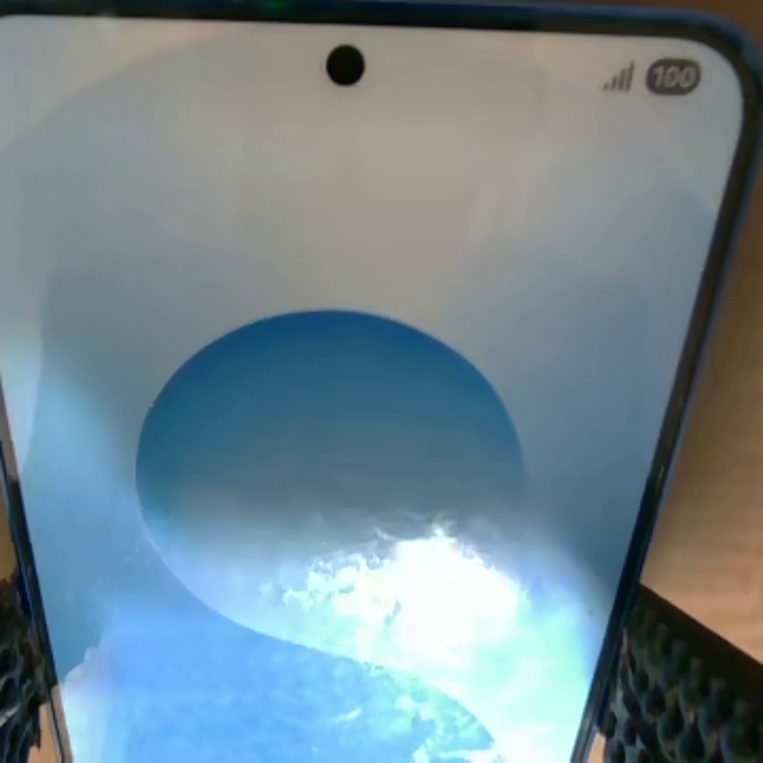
The TCP, moving up or down in the tool frame to center on the phone @ (348, 221), needs to go 2 in up.
